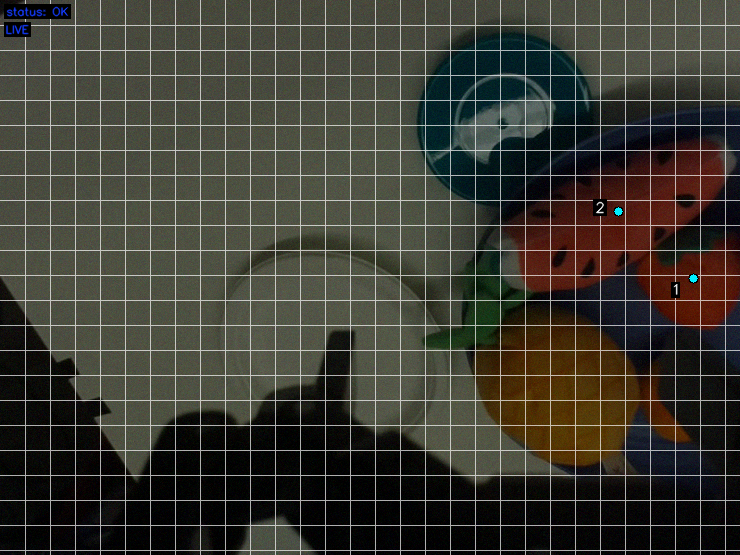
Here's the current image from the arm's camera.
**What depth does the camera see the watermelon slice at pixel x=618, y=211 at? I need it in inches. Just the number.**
11.0

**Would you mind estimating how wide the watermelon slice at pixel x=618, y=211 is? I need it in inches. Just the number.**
2.1

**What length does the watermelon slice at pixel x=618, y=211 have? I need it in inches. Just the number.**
5.1

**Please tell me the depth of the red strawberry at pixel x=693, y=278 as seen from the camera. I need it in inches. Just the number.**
11.5

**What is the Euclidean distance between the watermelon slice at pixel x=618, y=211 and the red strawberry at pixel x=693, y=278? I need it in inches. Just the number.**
2.2

